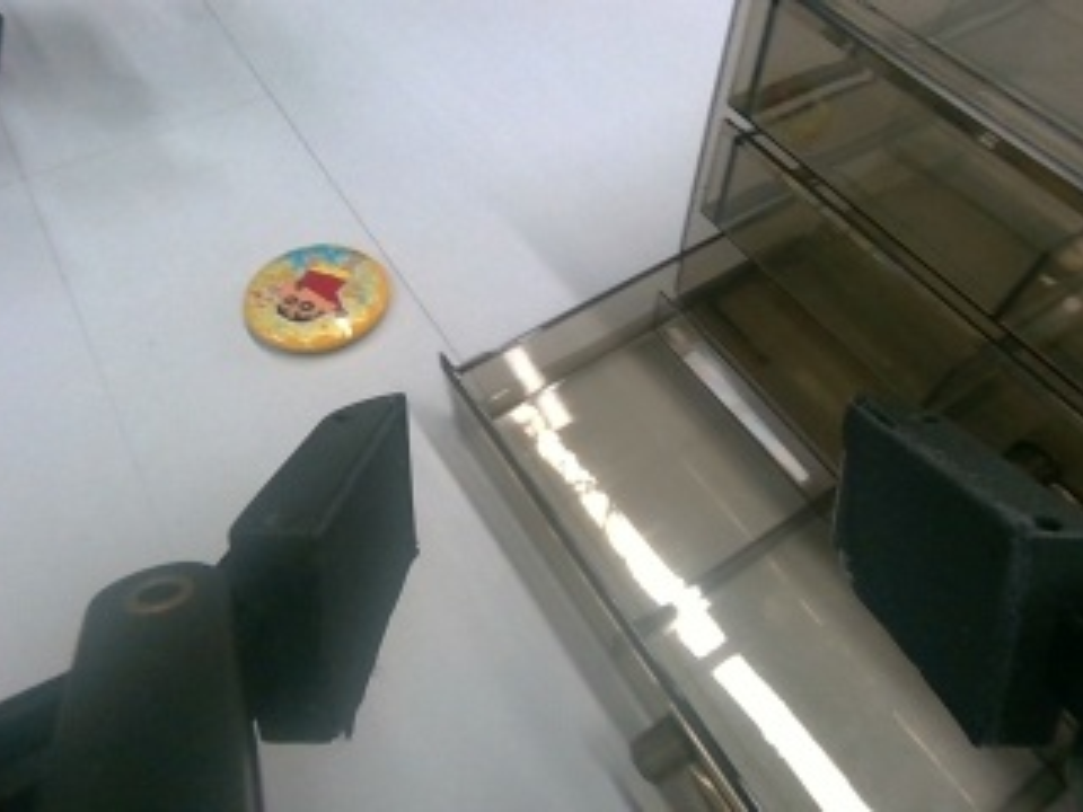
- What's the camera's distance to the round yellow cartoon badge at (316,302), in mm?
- 223 millimetres.
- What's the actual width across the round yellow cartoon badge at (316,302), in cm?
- The round yellow cartoon badge at (316,302): about 4.3 centimetres.
